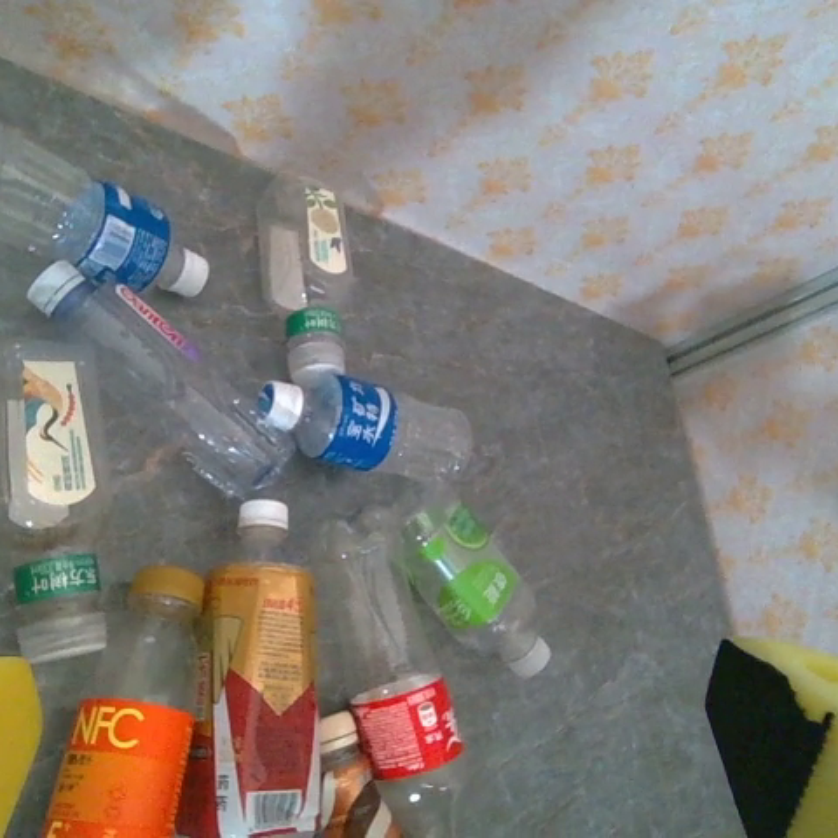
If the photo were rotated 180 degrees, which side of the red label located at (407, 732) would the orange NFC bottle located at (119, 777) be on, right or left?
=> right
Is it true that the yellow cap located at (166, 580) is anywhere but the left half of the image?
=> no
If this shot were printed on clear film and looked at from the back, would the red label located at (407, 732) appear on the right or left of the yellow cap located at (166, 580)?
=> left
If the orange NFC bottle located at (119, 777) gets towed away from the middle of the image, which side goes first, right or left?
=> left
